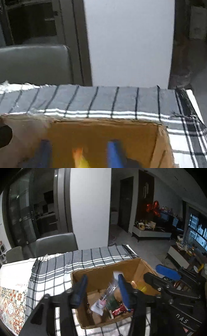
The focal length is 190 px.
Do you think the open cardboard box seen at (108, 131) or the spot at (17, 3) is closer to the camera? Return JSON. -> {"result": "open cardboard box seen at (108, 131)"}
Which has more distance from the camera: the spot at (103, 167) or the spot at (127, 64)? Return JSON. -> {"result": "spot at (127, 64)"}
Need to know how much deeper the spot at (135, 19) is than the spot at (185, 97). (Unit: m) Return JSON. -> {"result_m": 0.686}
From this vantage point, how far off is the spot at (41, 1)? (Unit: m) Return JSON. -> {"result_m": 2.986}
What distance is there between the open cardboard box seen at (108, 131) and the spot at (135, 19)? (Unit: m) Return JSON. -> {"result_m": 1.094}
